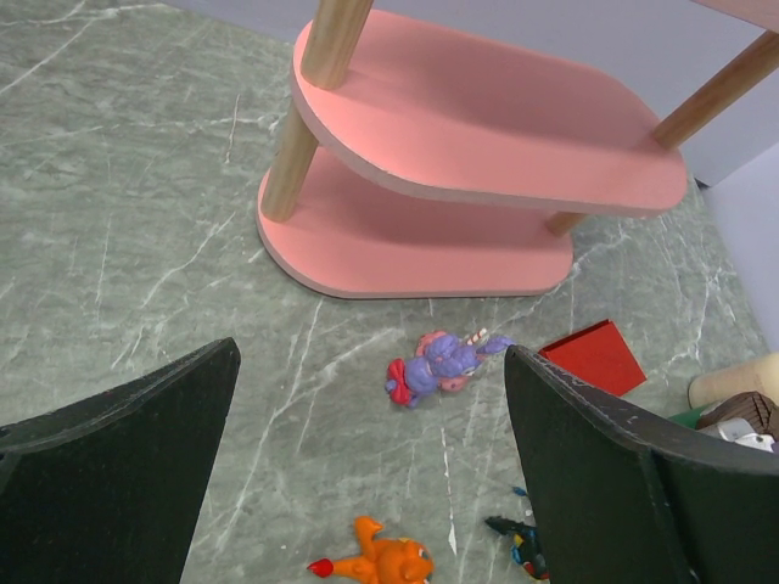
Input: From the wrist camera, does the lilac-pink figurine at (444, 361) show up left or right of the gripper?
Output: My answer: right.
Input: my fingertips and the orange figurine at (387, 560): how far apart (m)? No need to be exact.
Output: It measures 0.27 m.
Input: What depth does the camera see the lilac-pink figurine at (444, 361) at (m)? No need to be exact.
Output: Depth: 0.45 m.
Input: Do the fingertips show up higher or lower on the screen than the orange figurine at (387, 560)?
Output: In the picture, the fingertips appear higher than the orange figurine at (387, 560).
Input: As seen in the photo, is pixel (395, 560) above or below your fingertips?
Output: Pixel (395, 560) appears below the fingertips in the photo.
